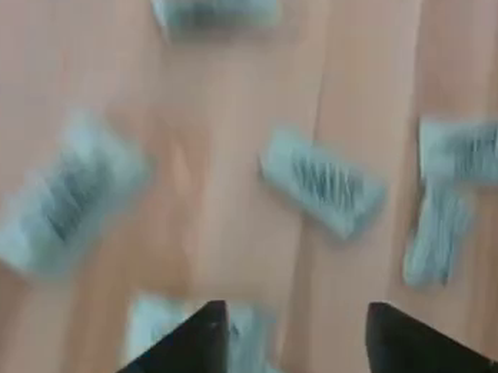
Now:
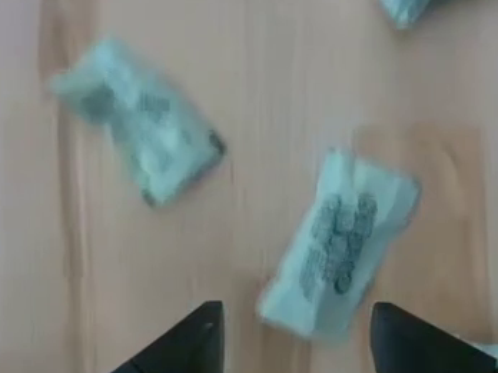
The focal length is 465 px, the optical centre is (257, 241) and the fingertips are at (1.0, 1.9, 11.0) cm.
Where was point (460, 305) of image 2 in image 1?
[168, 268]
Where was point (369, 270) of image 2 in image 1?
[96, 226]
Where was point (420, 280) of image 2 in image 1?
[139, 243]
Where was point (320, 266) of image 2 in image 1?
[48, 213]
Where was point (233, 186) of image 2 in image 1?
out of view
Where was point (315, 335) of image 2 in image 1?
[32, 272]
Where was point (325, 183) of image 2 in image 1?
[68, 140]
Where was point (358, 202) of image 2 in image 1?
[95, 163]
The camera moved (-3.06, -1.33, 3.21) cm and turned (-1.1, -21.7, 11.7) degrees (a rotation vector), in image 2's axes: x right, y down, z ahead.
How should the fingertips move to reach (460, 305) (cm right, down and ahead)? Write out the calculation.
Match in image 1: (168, 268)
Lens distortion: small
With the camera's turn undone = (168, 268) rotated by (1.1, 21.7, -11.7) degrees = (351, 258)
Parallax in x = 351 − 460 = -109 px
Pixels from centre = 351 − 257 = 94 px
Depth = (focal length × move right − pixels from centre × move ahead) ÷ parallax = (465 × (-3.06) − 94 × 3.21) ÷ (-109) = (-1422.9 − 301.74) ÷ (-109) = -1724.64 ÷ (-109) = 15.8 cm
Right of the camera = (x − centre x) × depth ÷ focal length = (460 − 257) × 15.8 ÷ 465 = 6.9 cm
Down from the camera = (y − centre y) × depth ÷ focal length = (305 − 241) × 15.8 ÷ 465 = 2.2 cm
Offset = (right, down, depth) − fingertips = (6.9, 2.2, 15.8) − (1.0, 1.9, 11.0) = (5.9, 0.3, 4.8) cm
Between the fingers? no
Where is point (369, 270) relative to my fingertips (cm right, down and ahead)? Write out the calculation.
Match in image 1: (96, 226)
Lens distortion: small
With the camera's turn undone = (96, 226) rotated by (1.1, 21.7, -11.7) degrees = (276, 232)
Parallax in x = 276 − 369 = -93 px
Pixels from centre = 276 − 257 = 19 px
Depth = (focal length × move right − pixels from centre × move ahead) ÷ parallax = (465 × (-3.06) − 19 × 3.21) ÷ (-93) = (-1422.9 − 60.99) ÷ (-93) = -1483.89 ÷ (-93) = 16.0 cm
Right of the camera = (x − centre x) × depth ÷ focal length = (369 − 257) × 16.0 ÷ 465 = 3.9 cm
Down from the camera = (y − centre y) × depth ÷ focal length = (270 − 241) × 16.0 ÷ 465 = 1.0 cm
Offset = (right, down, depth) − fingertips = (3.9, 1.0, 16.0) − (1.0, 1.9, 11.0) = (2.9, -0.9, 5.0) cm
Between the fingers? no
